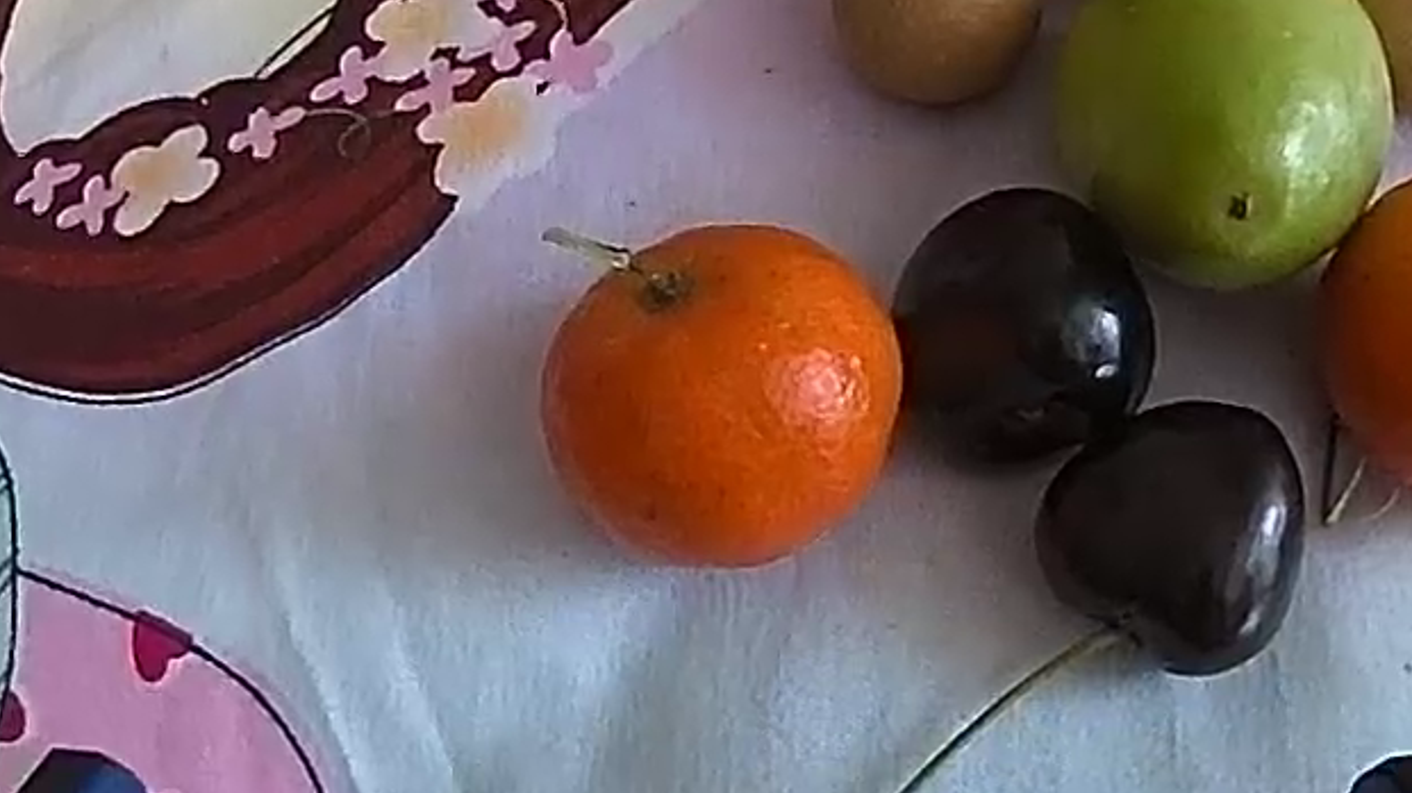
How wide is the tangerine at (724, 378) from the gripper's point of view (inches)?
1.4 inches
